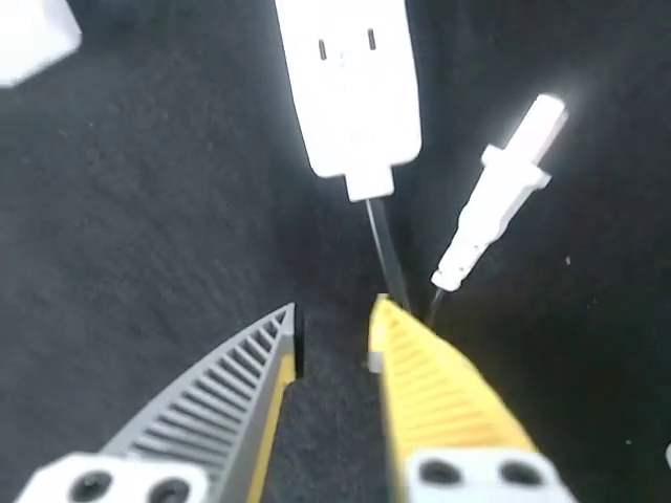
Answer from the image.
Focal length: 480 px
- Distance (the spot at pixel <217, 109>, the white socket at <350, 83>): 4.2 cm
- the white socket at <350, 83> depth: 11.1 cm
- the spot at pixel <99, 407> → the spot at pixel <181, 226> length: 6.0 cm
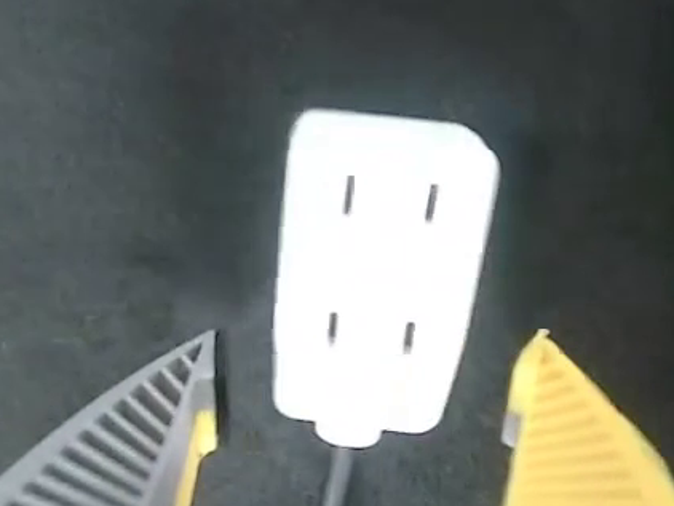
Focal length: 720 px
- Distance (the white rectangular outlet block at <382, 268>, the spot at pixel <136, 323>): 5.2 cm
- the white rectangular outlet block at <382, 268> depth: 10.7 cm
- the spot at pixel <313, 246> → the spot at pixel <90, 326> length: 5.3 cm
